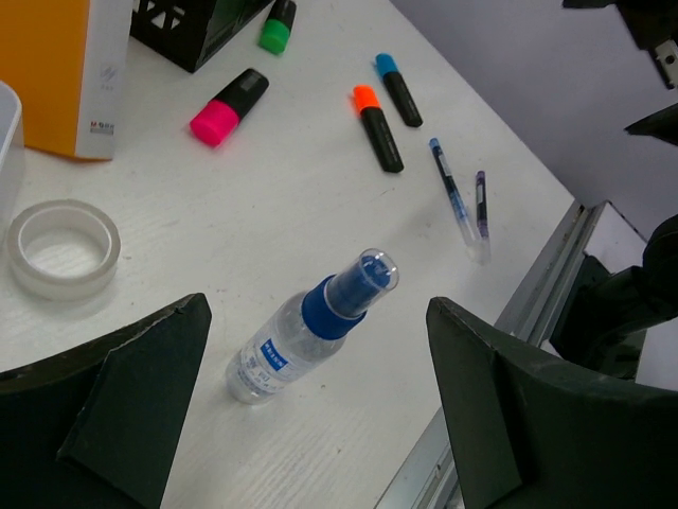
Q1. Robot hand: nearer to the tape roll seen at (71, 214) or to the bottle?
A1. the bottle

